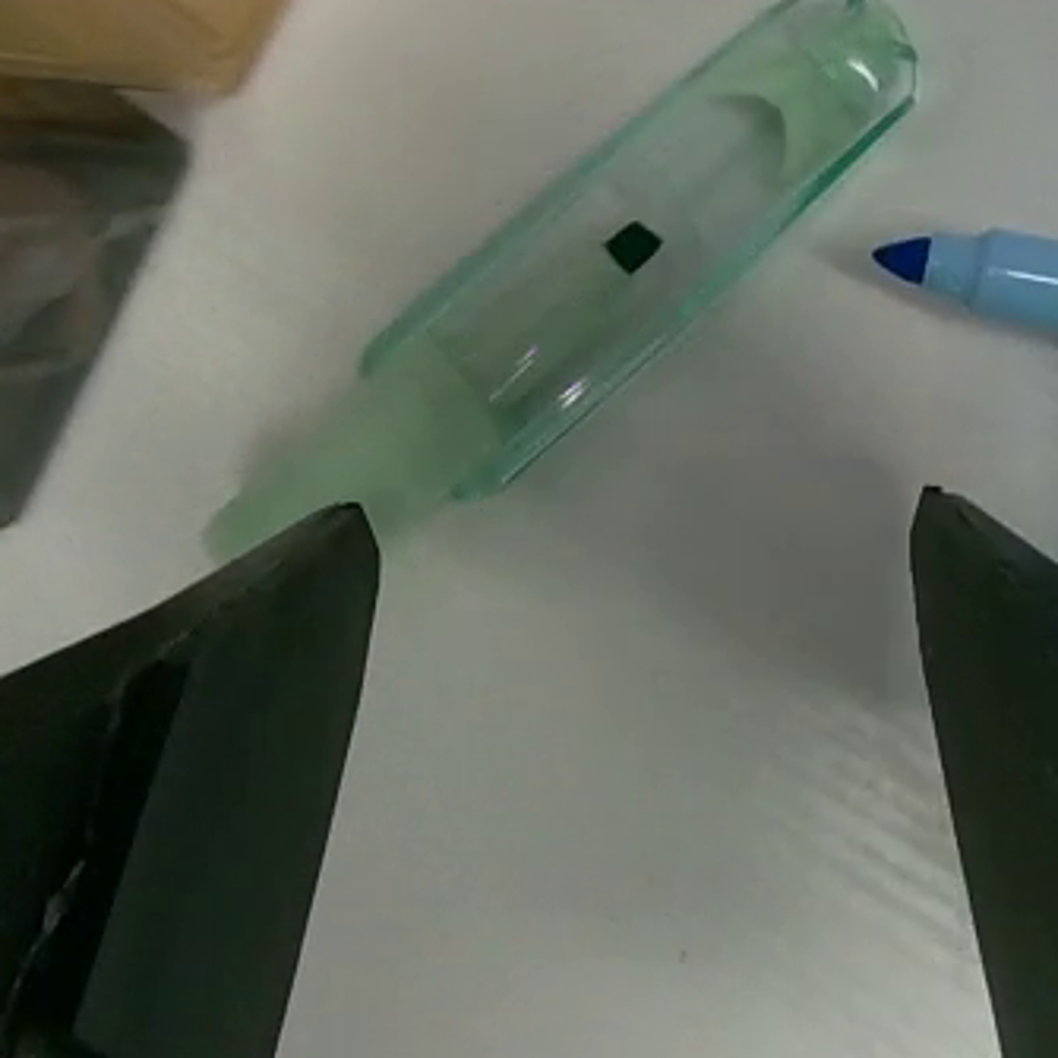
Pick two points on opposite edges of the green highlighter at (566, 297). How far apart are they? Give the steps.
Real size ≈ 2.8 cm
Endpoints: (503, 224), (633, 375)
Apparent size = √((633 − 503)² + (375 − 224)²) = 199 px
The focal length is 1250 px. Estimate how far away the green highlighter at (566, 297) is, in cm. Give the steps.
Distance from the camera = focal length × real size / apparent size = 1250 × 2.8 / 199 = 17.6 cm
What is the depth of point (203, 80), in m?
0.174
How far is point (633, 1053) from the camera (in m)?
0.184
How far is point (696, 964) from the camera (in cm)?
17.9
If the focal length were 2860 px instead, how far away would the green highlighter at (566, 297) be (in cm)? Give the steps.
Distance from the camera = focal length × real size / apparent size = 2860 × 2.8 / 199 = 40.2 cm
